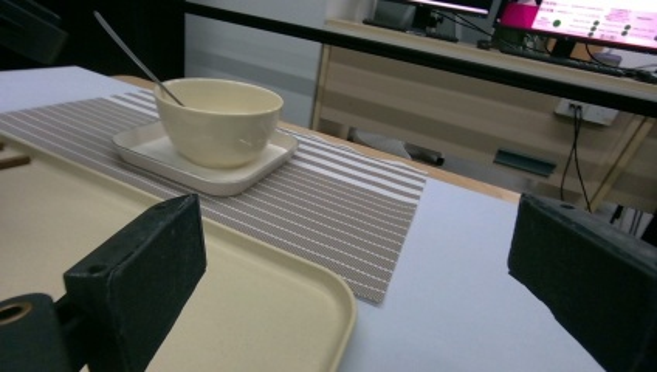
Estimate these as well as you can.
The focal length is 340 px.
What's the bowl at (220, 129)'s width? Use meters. Best guess: 0.100 meters.
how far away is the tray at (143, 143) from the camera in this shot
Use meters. Roughly 0.352 meters.
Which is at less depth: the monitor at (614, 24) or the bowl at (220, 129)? Closer: the bowl
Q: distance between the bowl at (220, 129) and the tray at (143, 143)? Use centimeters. About 12.0 centimeters, straight-line.
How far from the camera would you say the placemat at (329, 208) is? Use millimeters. It's about 308 millimeters away.
